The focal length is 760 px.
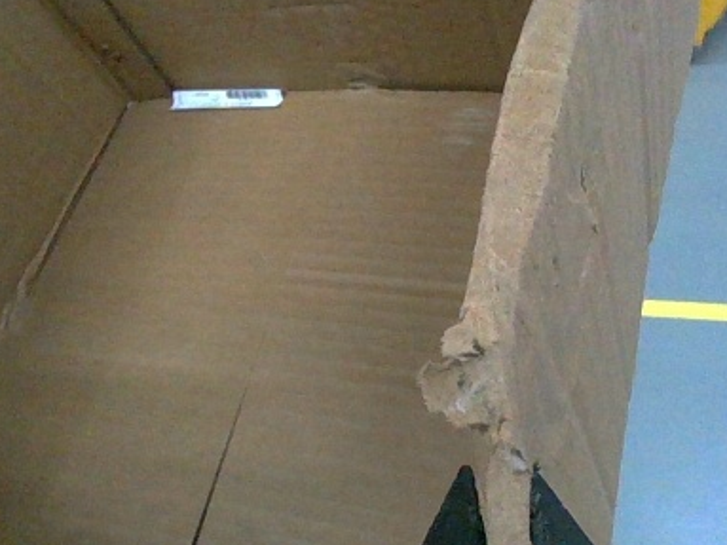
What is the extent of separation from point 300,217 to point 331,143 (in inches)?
1.73

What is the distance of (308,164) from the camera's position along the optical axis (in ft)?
1.246

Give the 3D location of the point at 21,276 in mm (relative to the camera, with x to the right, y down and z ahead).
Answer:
(-165, 2, 385)

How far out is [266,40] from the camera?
376 mm

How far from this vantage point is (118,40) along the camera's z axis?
40.2 centimetres

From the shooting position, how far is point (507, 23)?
12.72 inches

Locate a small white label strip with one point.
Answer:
(226, 99)

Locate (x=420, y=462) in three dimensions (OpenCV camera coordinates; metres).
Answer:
(0.021, 0.071, 0.281)

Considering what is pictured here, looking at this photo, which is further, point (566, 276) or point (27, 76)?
point (27, 76)

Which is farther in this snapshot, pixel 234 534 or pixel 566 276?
pixel 234 534

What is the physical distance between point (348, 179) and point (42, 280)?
0.523 feet

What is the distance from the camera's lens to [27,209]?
0.386 metres

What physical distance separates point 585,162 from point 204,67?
0.322 metres

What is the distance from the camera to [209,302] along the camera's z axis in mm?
353

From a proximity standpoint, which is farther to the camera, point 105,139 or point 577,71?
point 105,139

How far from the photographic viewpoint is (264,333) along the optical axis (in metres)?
0.334

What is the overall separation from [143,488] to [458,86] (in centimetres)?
23.0

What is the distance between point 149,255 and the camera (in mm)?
379
